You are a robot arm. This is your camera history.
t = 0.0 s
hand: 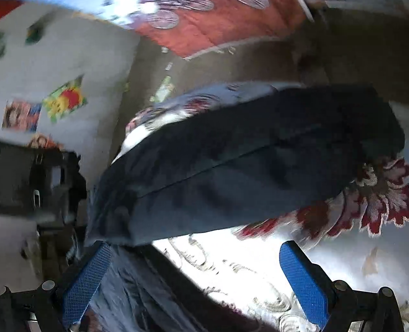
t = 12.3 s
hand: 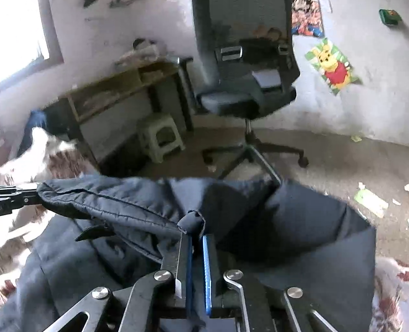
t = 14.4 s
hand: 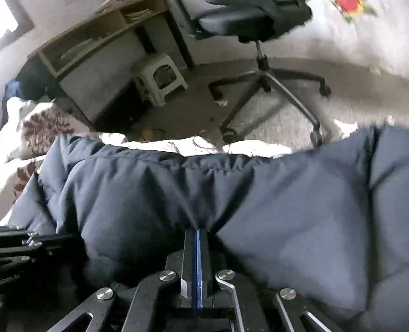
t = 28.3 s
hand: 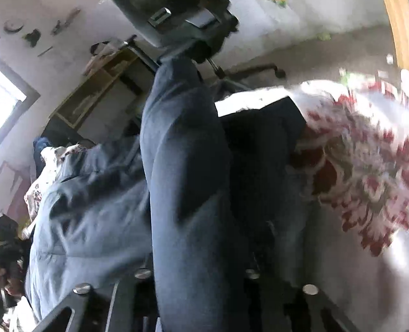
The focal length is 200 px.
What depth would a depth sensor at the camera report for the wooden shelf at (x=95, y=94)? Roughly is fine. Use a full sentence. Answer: Seen from the camera, the wooden shelf at (x=95, y=94) lies at a depth of 3 feet.
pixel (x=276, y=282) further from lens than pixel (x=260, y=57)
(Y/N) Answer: N
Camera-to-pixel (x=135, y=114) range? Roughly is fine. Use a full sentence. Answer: In this image, the depth of pixel (x=135, y=114) is roughly 5 feet.
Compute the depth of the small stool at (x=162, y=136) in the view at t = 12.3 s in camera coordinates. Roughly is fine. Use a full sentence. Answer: Relative to the camera, the small stool at (x=162, y=136) in the view at t = 12.3 s sits at a depth of 5 feet.
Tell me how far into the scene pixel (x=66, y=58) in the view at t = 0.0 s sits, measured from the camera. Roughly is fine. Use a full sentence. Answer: The camera sees pixel (x=66, y=58) in the view at t = 0.0 s at a depth of 4 feet.
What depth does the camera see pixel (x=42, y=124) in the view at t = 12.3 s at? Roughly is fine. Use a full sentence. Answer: Seen from the camera, pixel (x=42, y=124) in the view at t = 12.3 s lies at a depth of 2 feet.
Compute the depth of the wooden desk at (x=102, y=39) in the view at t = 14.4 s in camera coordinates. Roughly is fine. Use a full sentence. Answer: In camera coordinates, the wooden desk at (x=102, y=39) in the view at t = 14.4 s has a depth of 2 feet.
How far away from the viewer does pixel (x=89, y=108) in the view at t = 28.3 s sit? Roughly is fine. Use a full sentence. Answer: Relative to the camera, pixel (x=89, y=108) in the view at t = 28.3 s sits at a depth of 3 feet.
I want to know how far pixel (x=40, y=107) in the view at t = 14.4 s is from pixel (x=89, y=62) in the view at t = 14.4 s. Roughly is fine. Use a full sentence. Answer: The Euclidean distance from pixel (x=40, y=107) in the view at t = 14.4 s to pixel (x=89, y=62) in the view at t = 14.4 s measures 3 feet.
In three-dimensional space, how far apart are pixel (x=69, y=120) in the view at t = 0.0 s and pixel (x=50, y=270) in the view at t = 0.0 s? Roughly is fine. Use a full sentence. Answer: The distance of pixel (x=69, y=120) in the view at t = 0.0 s from pixel (x=50, y=270) in the view at t = 0.0 s is about 4 feet.
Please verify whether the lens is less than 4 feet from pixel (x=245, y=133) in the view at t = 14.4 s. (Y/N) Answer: Y
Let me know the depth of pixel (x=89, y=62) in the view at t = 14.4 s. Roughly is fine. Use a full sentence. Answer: The range from the camera to pixel (x=89, y=62) in the view at t = 14.4 s is 3 feet.
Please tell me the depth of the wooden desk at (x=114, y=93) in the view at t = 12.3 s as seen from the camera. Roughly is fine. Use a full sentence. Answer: From the lens, the wooden desk at (x=114, y=93) in the view at t = 12.3 s is about 3 feet away.
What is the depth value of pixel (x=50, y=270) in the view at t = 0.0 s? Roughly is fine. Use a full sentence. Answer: The camera is separated from pixel (x=50, y=270) in the view at t = 0.0 s by 3 feet.
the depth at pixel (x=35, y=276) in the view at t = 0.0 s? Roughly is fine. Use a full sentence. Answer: As far as I can tell, pixel (x=35, y=276) in the view at t = 0.0 s is 4 feet from the camera.
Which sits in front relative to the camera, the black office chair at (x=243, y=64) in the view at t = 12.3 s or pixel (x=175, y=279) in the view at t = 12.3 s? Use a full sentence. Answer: Checking the black office chair at (x=243, y=64) in the view at t = 12.3 s against pixel (x=175, y=279) in the view at t = 12.3 s, the one with less depth is pixel (x=175, y=279) in the view at t = 12.3 s.
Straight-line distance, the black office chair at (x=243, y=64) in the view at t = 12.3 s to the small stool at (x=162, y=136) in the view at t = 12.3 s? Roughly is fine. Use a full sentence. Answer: The actual distance between the black office chair at (x=243, y=64) in the view at t = 12.3 s and the small stool at (x=162, y=136) in the view at t = 12.3 s is close to 3 feet.
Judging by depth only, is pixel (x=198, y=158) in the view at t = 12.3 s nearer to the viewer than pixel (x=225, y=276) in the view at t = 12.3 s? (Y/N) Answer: N
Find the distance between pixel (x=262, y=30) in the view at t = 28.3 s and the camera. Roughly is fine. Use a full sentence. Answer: The camera depth at pixel (x=262, y=30) in the view at t = 28.3 s is 4 feet.
